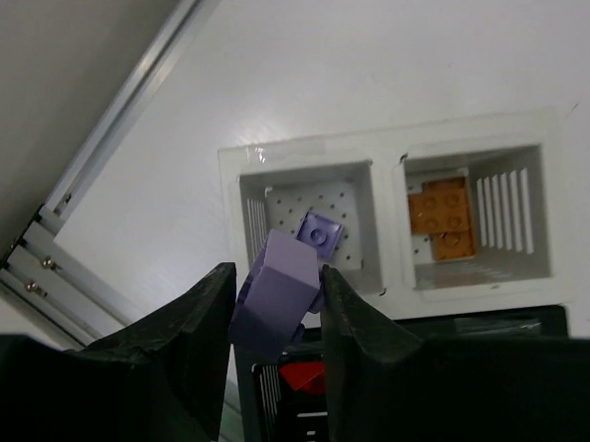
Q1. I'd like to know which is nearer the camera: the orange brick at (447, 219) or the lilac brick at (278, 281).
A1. lilac brick

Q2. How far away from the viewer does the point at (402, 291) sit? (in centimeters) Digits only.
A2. 21.5

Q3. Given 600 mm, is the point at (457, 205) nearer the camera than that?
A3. yes

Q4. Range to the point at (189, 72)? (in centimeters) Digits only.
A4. 35.3

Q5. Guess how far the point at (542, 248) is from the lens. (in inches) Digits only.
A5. 8.5

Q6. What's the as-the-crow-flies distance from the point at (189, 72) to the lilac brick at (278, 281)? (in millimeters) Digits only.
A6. 291

